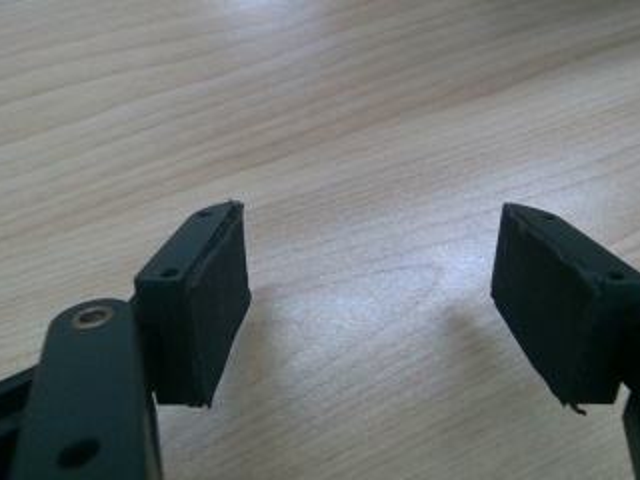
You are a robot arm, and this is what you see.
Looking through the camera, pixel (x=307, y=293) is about 11.9 centimetres away.
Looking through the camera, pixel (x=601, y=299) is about 6.6 centimetres away.
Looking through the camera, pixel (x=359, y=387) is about 10.7 centimetres away.
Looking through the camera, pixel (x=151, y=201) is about 13.5 centimetres away.
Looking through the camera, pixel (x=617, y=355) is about 6.9 centimetres away.
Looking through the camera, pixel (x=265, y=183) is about 13.7 centimetres away.
